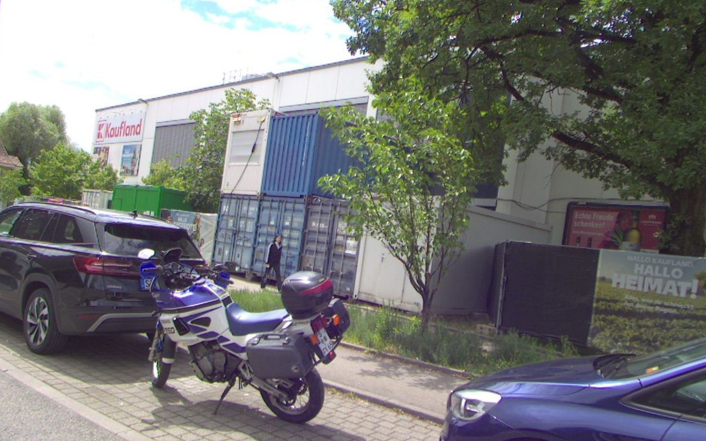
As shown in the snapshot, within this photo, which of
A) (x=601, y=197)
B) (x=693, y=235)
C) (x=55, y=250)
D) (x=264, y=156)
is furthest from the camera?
(x=601, y=197)

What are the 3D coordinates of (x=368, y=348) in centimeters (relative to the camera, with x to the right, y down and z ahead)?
(22, 183, 835)

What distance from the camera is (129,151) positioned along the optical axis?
48185mm

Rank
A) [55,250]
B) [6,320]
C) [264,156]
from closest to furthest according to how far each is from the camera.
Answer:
[55,250]
[6,320]
[264,156]

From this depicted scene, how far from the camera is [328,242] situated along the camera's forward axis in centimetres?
1637

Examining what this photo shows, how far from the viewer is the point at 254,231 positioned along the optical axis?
743 inches

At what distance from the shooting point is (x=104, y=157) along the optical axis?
5175cm

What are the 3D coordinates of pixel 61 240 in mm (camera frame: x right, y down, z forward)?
(-3281, 214, 6198)

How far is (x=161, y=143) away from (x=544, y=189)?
30.9 metres

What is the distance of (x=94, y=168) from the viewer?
43.5 meters

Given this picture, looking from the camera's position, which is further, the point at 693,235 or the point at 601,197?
the point at 601,197

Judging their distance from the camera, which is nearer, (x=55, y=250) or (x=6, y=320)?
(x=55, y=250)

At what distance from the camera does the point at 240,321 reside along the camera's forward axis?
4727 millimetres

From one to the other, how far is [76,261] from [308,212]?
11440 mm

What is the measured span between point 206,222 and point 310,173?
5.85m

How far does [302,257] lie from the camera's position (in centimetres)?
1698

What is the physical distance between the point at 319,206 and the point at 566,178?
1265 centimetres

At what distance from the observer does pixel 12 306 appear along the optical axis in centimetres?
651

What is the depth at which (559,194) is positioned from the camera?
24.6 metres

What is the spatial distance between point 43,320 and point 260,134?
1388 cm

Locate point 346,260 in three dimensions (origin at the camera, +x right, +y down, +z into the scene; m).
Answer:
(-0.17, 1.09, 15.78)

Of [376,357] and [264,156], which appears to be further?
[264,156]

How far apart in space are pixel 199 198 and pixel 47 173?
24.7m
